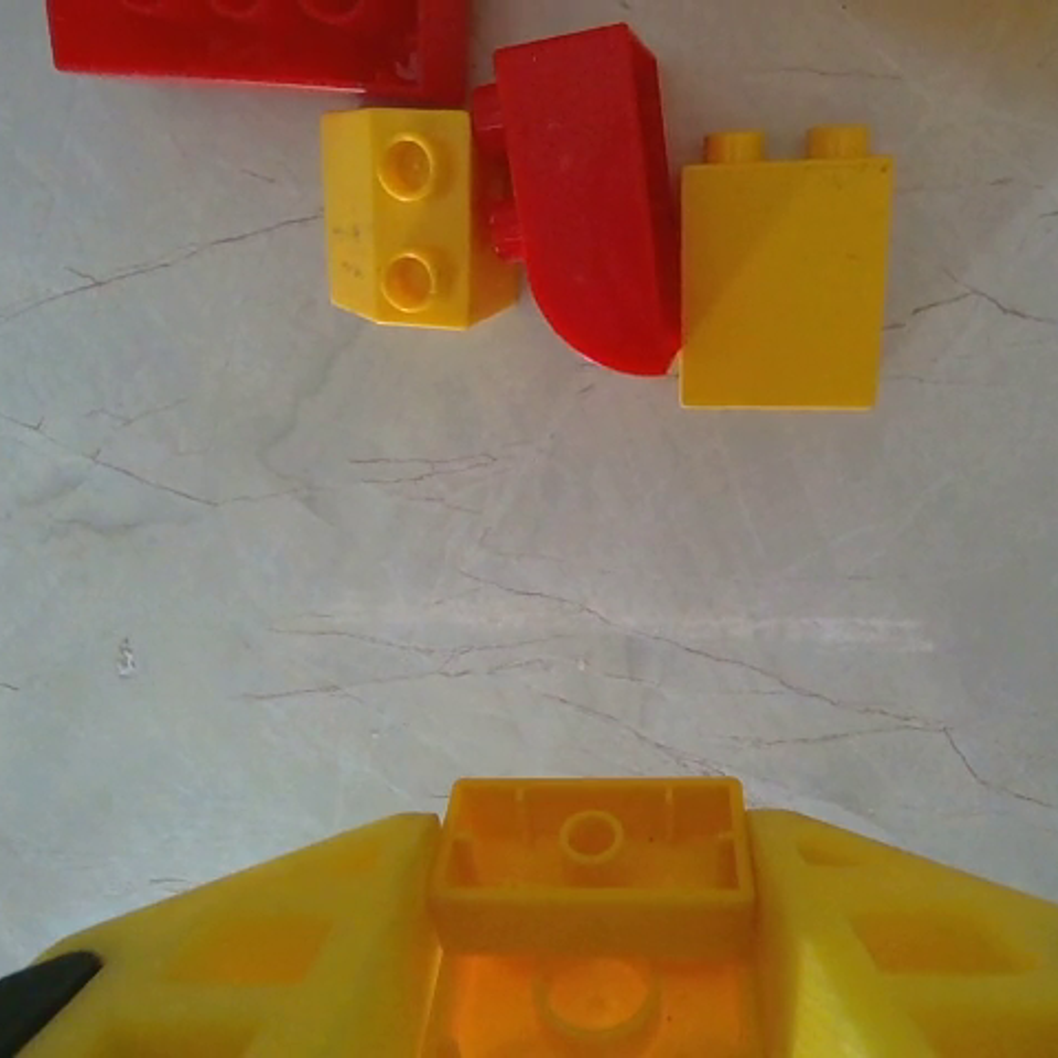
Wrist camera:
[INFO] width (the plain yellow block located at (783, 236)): 3.1 centimetres
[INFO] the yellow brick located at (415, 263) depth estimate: 13.2 centimetres
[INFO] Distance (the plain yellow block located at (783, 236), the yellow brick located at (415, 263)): 5.7 centimetres
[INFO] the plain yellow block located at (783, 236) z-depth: 13.3 centimetres
